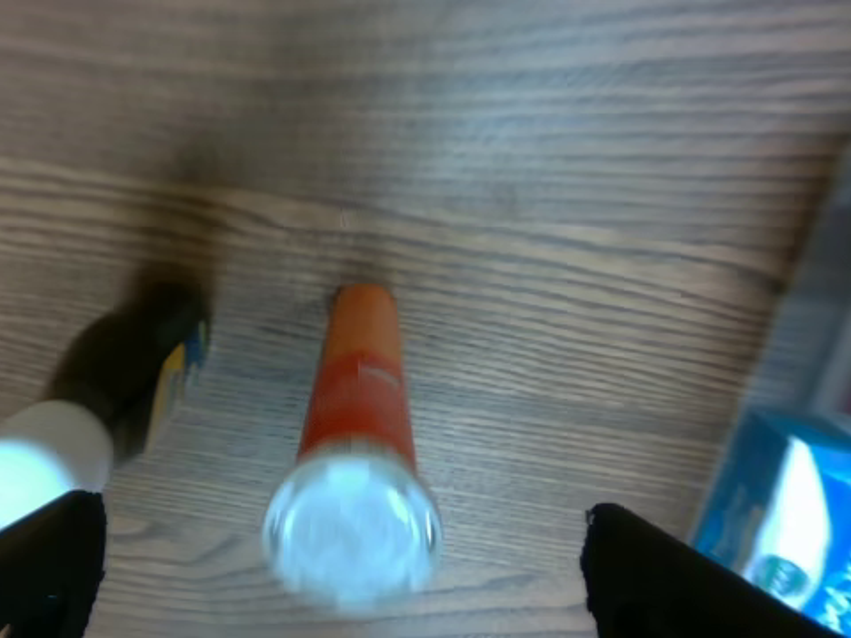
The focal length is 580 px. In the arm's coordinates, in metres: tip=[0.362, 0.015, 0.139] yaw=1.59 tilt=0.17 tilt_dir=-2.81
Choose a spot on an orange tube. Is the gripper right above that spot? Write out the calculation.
Orange tube: at (359, 404)
Spot straight below the gripper: (340, 494)
Error right in the image ~ 0.002 m
Error up in the image ~ 0.005 m
Image right, in the arm's axes = (cos(yaw), sin(yaw)) = (cos(1.59), sin(1.59)) = (-0.019, 1.000)
Image up, in the arm's axes = (-sin(yaw), cos(yaw)) = (-1.000, -0.019)
Move = error right * image right + error up * image up = 0.002 * (-0.019, 1.000) + 0.005 * (-1.000, -0.019) = (-0.005, 0.002) m
Target = tip + move = (0.362, 0.015) + (-0.005, 0.002) = (0.357, 0.017) m
Length of the move = sqrt((-0.005)**2 + 0.002**2) = 0.005 m
Lined up (within 0.02 m)? 0.005 < 0.02, so yes
